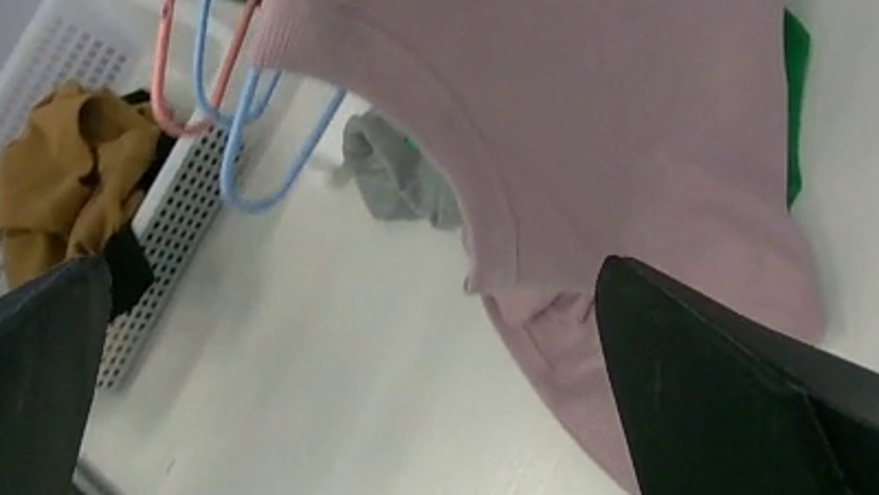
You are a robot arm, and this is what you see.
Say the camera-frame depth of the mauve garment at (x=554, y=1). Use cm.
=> Looks like 34.9 centimeters.
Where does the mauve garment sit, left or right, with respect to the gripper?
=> Easy: right.
